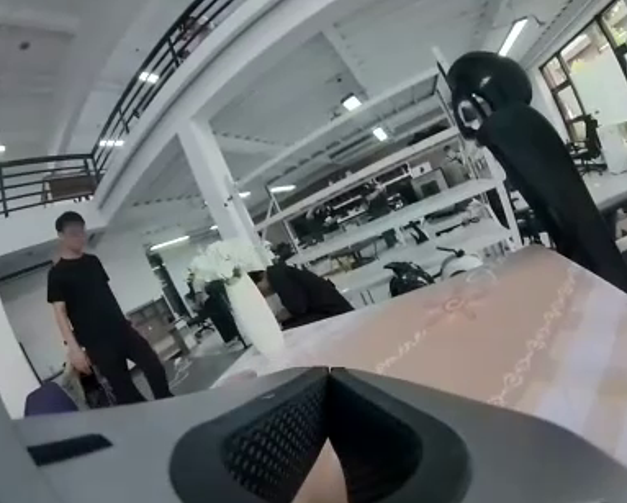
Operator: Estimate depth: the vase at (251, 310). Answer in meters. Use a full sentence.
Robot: The distance from the camera to the vase at (251, 310) is 0.51 m.
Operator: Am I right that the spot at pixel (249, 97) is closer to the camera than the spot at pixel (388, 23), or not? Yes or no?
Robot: no
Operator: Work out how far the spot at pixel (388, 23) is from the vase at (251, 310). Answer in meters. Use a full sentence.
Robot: In the real scene, the spot at pixel (388, 23) and the vase at (251, 310) are separated by 2.90 m, point to point.
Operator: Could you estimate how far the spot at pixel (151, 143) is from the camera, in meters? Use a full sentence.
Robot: The camera sees the spot at pixel (151, 143) at a depth of 2.28 m.
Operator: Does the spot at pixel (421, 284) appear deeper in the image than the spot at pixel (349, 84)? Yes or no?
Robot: no
